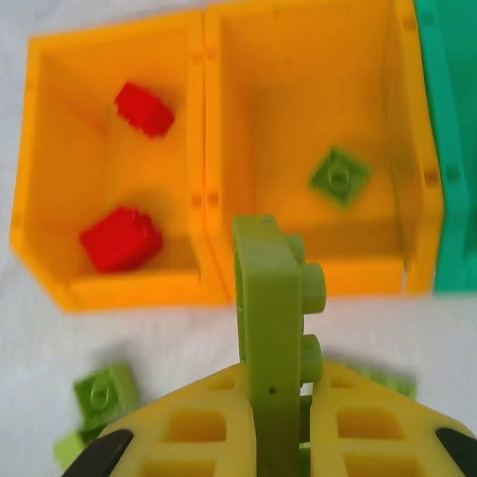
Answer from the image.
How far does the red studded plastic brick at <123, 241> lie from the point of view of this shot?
26.5 centimetres
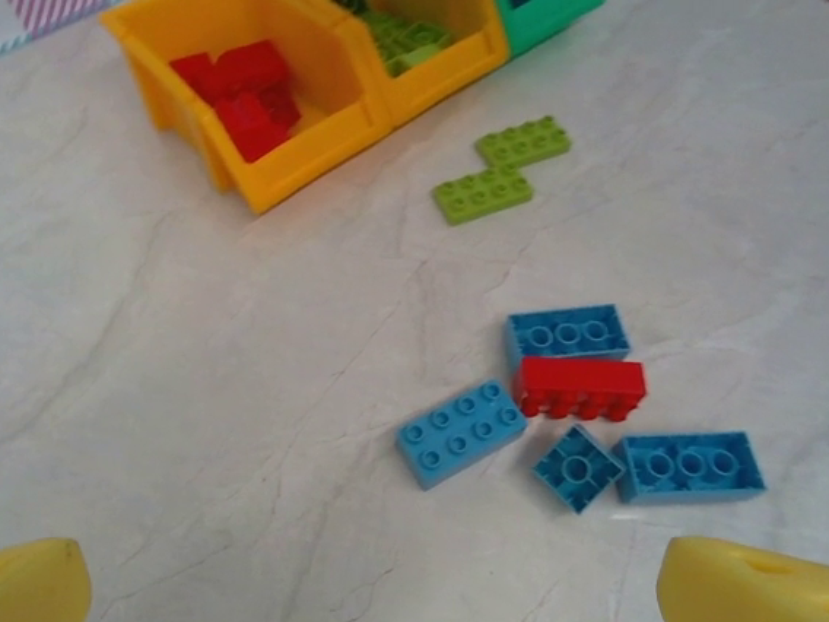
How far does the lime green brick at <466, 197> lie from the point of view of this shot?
39.4 centimetres
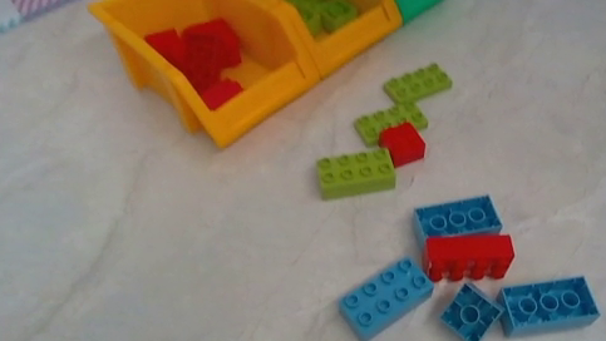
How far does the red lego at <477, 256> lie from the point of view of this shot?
35.6 centimetres
